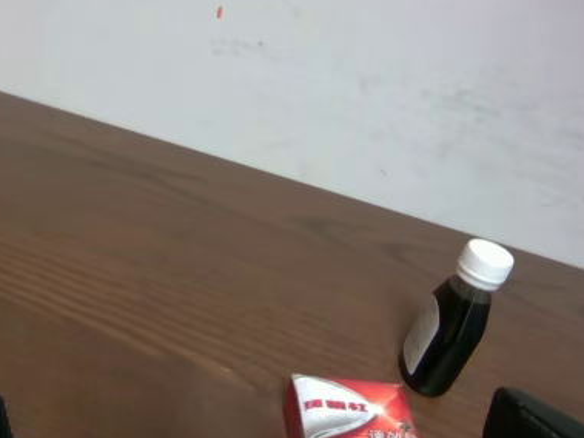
Question: Sliding the dark bottle seen at (450,324) straight sideways out of the frame, which way is the shorter trip, left or right?
A) left
B) right
Answer: B)

Question: If the hand sits mid-frame, which side of it, right or left, has less room to spare because of the white cap seen at (484,261)?
A) right
B) left
Answer: A)

Question: Swinging the camera left or right would put the white cap seen at (484,261) farther from the centre of view. Which is it?
A) left
B) right
Answer: A)

